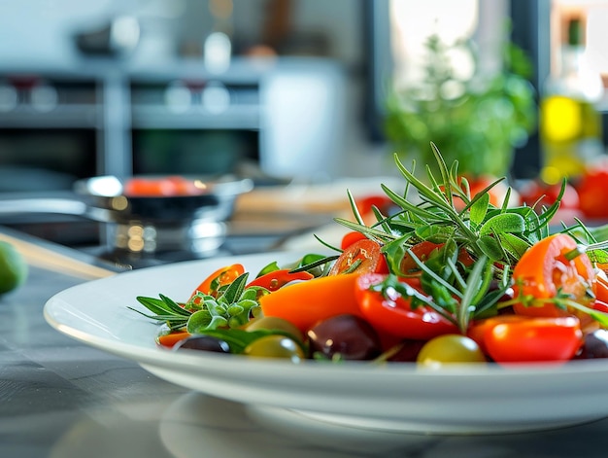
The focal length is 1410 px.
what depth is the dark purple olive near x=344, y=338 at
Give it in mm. 498 mm
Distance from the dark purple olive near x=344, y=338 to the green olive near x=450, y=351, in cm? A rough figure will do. 4 cm
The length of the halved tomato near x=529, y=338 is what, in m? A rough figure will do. 0.04 m
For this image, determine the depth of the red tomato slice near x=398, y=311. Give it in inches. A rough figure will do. 20 in
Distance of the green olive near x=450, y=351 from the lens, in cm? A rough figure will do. 49 cm
